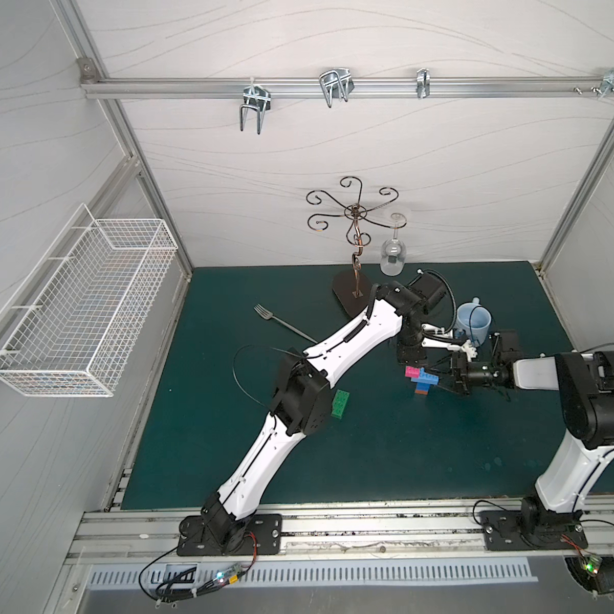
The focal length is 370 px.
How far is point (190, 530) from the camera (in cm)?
75.3
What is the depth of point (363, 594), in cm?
69.7
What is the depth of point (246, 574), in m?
0.71
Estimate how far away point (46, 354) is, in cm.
65.0
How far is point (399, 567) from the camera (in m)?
0.72
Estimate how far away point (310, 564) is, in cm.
72.4
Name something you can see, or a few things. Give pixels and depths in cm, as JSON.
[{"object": "wine glass hanging", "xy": [393, 255], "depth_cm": 100.1}, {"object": "white wire basket", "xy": [74, 321], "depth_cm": 69.9}, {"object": "silver metal fork", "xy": [263, 312], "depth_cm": 113.3}, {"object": "white slotted cable duct", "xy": [164, 574], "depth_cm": 71.7}, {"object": "copper stand pole", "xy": [355, 214], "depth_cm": 91.6}]
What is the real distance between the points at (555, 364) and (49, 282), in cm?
85.5
